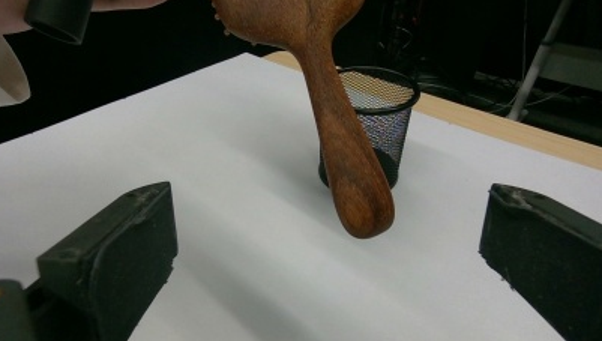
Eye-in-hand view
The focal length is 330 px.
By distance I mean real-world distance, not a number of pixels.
the spot at pixel column 367, row 105 / the spot at pixel column 542, row 320 distance: 22.6 cm
range to the cup: 26.1 cm
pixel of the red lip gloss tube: red lip gloss tube not found
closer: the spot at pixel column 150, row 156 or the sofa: not in the image
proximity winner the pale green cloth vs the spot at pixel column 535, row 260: not found
spatial distance the brush handle at pixel column 349, row 161 to the spot at pixel column 448, row 247: 16.5 cm
